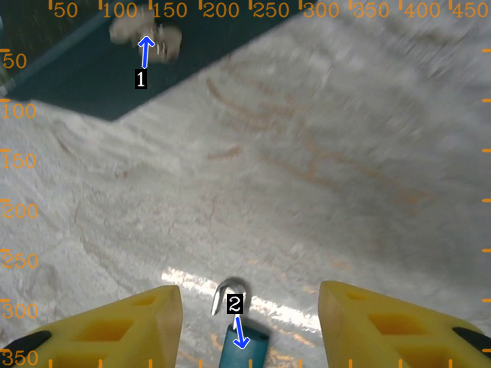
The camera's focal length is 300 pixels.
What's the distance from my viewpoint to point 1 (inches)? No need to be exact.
Its depth is about 6 inches.

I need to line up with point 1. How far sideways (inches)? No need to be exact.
Roughly 2 inches to the left for point 1.

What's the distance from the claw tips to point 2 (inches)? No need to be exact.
Close to 3 inches.

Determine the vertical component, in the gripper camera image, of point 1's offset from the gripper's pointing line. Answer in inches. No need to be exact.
3 inches up relative to the gripper axis.

